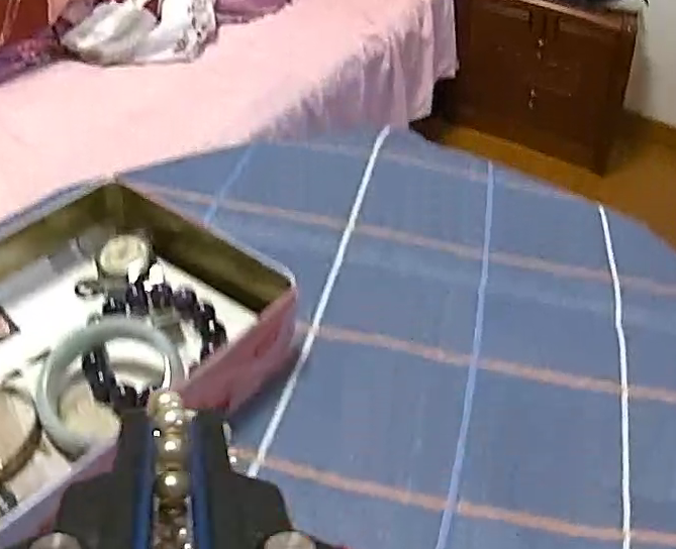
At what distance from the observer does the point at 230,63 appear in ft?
3.31

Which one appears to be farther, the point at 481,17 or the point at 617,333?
the point at 481,17

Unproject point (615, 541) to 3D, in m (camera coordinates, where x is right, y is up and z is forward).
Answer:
(0.137, -0.118, 0.249)

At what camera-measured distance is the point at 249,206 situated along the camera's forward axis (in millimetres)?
409

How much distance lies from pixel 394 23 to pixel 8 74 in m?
0.81

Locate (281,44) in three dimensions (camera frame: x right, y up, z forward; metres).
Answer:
(-0.089, 0.424, 1.095)

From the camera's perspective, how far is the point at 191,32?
1016 mm

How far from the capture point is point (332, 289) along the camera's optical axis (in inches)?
14.27

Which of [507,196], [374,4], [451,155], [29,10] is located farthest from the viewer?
[374,4]

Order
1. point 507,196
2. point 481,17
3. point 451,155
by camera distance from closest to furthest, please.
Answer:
point 507,196 < point 451,155 < point 481,17

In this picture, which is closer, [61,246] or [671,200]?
[61,246]

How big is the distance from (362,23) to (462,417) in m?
1.10

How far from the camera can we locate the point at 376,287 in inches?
14.35

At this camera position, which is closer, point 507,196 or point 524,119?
point 507,196

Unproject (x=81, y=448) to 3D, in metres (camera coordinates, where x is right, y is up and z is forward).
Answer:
(-0.110, -0.078, 0.249)

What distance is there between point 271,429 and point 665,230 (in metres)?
1.56

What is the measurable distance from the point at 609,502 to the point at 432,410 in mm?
103

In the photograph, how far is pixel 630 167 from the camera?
5.756ft

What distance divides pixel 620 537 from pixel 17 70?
1097 mm

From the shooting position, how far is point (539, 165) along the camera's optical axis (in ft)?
5.59

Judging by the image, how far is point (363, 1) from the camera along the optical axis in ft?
4.43

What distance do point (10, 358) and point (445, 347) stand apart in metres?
0.23

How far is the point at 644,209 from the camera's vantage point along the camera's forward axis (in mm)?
1588
